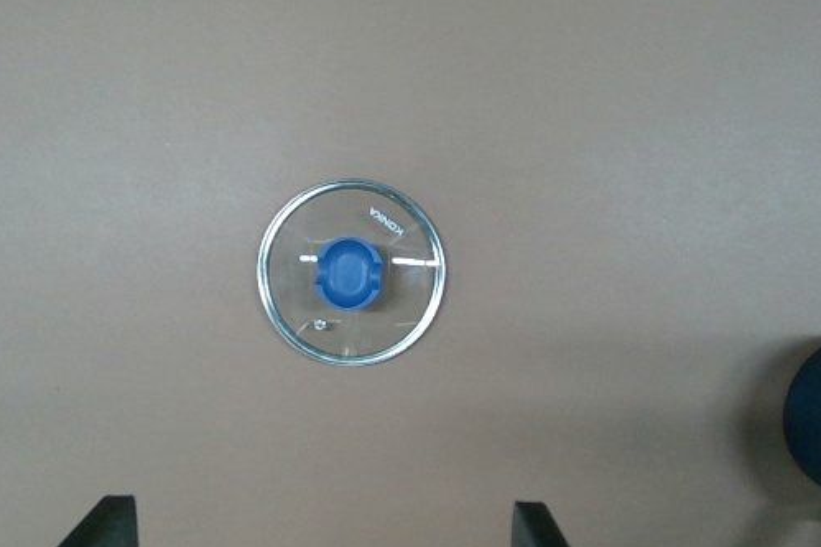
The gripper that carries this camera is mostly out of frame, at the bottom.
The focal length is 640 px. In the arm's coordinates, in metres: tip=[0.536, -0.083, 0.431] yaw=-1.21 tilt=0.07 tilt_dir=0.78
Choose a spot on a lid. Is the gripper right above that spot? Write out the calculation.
Lid: at (351, 257)
Where the gripper would land: (368, 351)
Error right in the image ≈ -0.012 m
Error up in the image ≈ 0.086 m
Image right, in the arm's axes = (cos(yaw), sin(yaw)) = (cos(-1.21), sin(-1.21)) = (0.353, -0.936)
Image up, in the arm's axes = (-sin(yaw), cos(yaw)) = (0.936, 0.353)
Move = error right * image right + error up * image up = -0.012 * (0.353, -0.936) + 0.086 * (0.936, 0.353) = (0.076, 0.042) m
New position = tip + move = (0.536, -0.083) + (0.076, 0.042) = (0.612, -0.041) m
Distance to move = sqrt(0.076^2 + 0.042^2) = 0.087 m
Lined up (within 0.02 m)? 0.087 >= 0.02, so no
